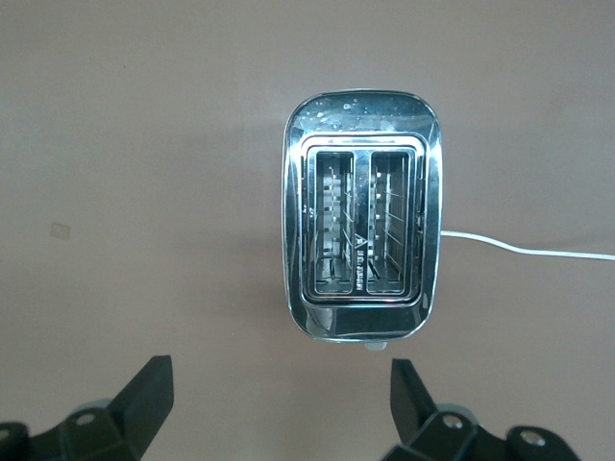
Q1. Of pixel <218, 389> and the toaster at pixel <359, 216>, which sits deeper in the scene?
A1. pixel <218, 389>

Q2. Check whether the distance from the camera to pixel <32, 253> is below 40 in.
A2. Yes

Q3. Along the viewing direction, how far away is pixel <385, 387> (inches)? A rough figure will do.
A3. 23

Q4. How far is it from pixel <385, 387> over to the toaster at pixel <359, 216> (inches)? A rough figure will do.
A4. 14

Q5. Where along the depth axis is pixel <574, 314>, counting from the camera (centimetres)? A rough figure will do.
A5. 55

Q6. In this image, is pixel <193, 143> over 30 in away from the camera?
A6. No

